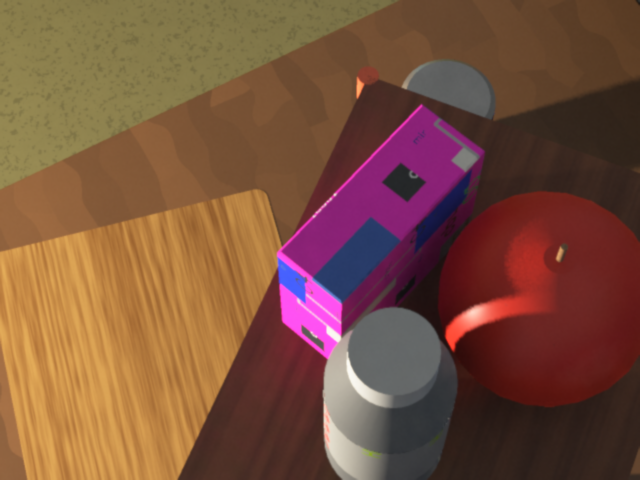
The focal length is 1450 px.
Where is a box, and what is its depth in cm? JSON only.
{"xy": [380, 230], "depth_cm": 51.5}
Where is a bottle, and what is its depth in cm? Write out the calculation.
Pixel: (388, 398)
Opposite edges: (324, 393), (456, 393)
Size in the image = 456 - 324 = 132 px
Physical size: about 4.4 cm
Distance from the camera = focal length * physical size / size in the image = 1450 * 4.4 / 132 = 48.3 cm
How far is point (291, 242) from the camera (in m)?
0.51
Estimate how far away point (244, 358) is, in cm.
56.8
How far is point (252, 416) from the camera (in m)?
0.56
